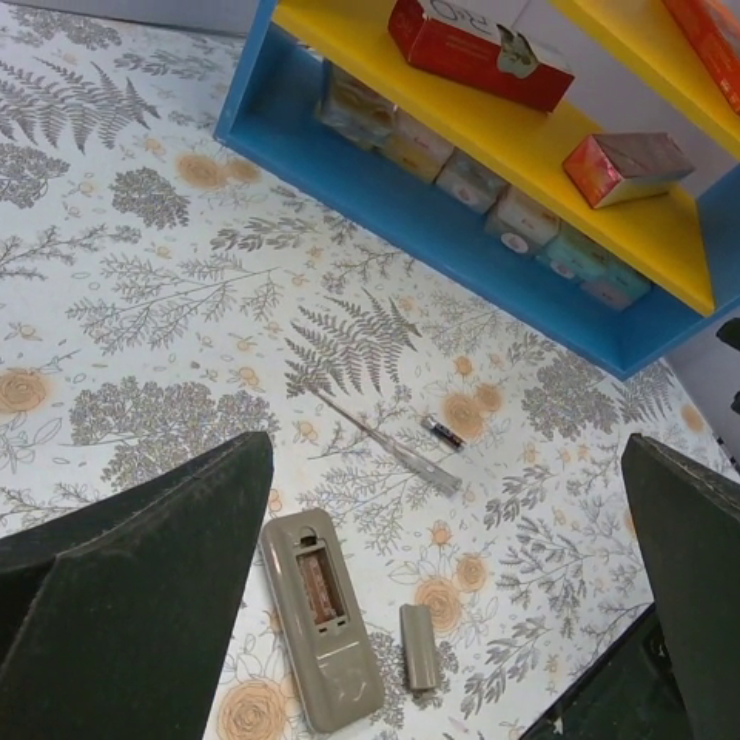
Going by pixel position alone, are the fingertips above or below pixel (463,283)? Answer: below
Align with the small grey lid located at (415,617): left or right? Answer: left
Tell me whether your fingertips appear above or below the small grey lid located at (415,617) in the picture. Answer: above
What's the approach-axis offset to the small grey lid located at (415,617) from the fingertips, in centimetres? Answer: 5.9 centimetres
